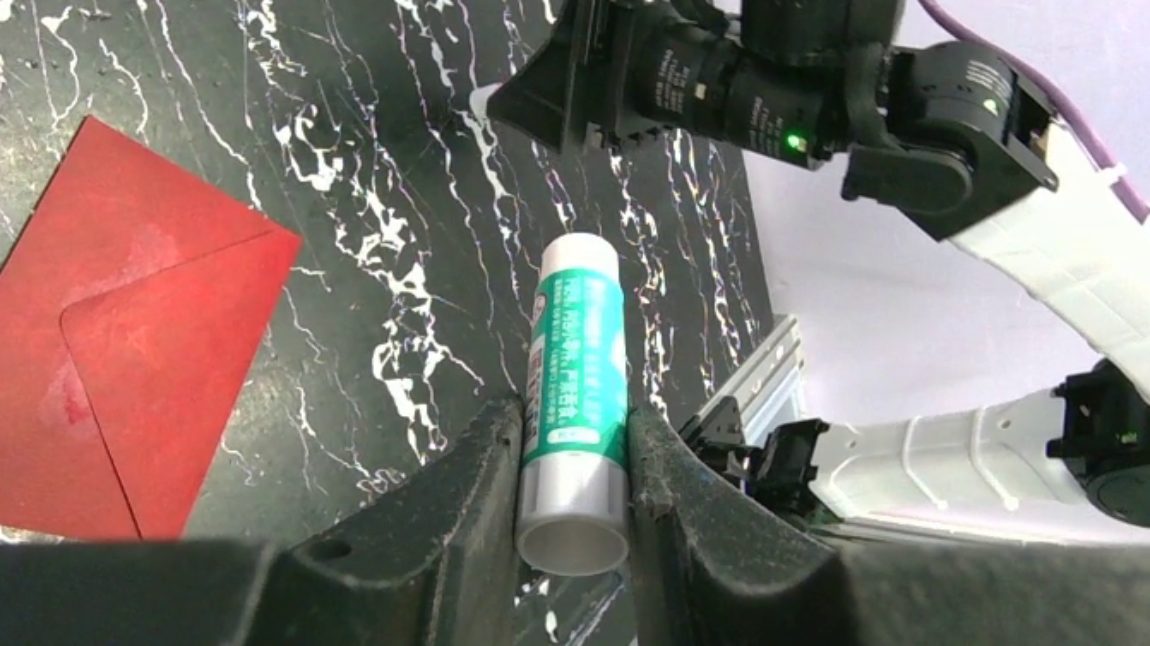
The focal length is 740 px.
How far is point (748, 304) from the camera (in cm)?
83.6
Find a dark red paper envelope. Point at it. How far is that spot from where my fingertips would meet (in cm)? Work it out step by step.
Where the fingertips would meet: at (572, 405), depth ~ 14.9 cm
Dark red paper envelope: at (60, 446), depth ~ 30.0 cm
Forward = object depth - fingertip depth = 30.0 - 14.9 = 15.1 cm
Right of the fingertips ~ -21.2 cm
Down from the fingertips ~ 3.5 cm
Straight-line distance = sqrt(forward**2 + right**2 + down**2) = sqrt(15.1**2 + (-21.2)**2 + 3.5**2) = 26.3 cm
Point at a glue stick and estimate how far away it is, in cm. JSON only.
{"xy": [575, 463], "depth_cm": 12.1}
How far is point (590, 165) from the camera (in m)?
0.599
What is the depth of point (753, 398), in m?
0.830
